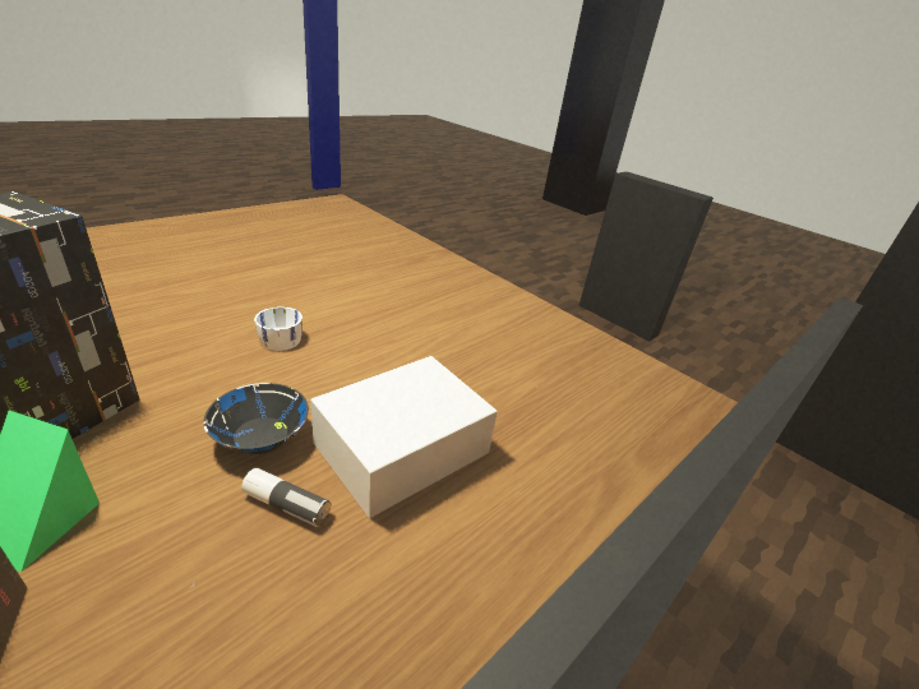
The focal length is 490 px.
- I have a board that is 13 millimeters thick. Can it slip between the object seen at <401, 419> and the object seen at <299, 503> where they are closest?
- yes
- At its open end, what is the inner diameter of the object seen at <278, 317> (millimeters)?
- about 48 millimeters
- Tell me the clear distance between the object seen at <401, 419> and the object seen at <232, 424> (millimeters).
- about 5 millimeters
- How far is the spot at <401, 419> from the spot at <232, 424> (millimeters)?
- about 163 millimeters
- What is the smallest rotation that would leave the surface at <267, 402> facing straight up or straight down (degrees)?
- about 52 deg
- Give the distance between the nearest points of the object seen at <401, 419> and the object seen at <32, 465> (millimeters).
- about 164 millimeters
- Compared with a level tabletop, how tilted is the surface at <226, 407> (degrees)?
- about 56 deg
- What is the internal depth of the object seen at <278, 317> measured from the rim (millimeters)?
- about 29 millimeters
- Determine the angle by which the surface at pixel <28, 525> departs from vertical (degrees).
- about 37 deg
